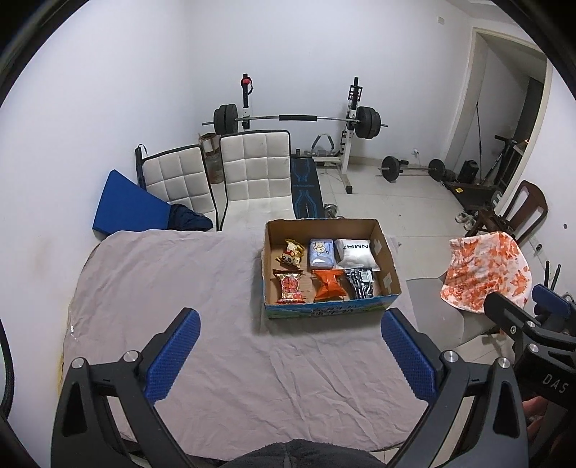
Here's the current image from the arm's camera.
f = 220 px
<question>Okay, the spot at column 295, row 70 versus the spot at column 247, row 391: which one's closer to the camera?</question>
<answer>spot at column 247, row 391</answer>
<question>Estimate the distance from the camera to the spot at column 225, row 335. Measure in cm.</question>
<answer>52.1</answer>
<question>How far away does the spot at column 258, row 321 sit from the point where this was shot in cm?</question>
<answer>55.1</answer>
<question>From this vantage point, how far off is the spot at column 167, row 96 in cm?</question>
<answer>114.4</answer>
<question>Judging from the image, how far is the spot at column 423, row 100 from the spot at column 258, row 321 in cm?</question>
<answer>278.9</answer>
<question>What's the distance from my viewpoint to the spot at column 423, row 100 in cm?</question>
<answer>178.9</answer>
<question>Guess how far the spot at column 170, row 97 is from the lens. Measure in cm.</question>
<answer>118.6</answer>
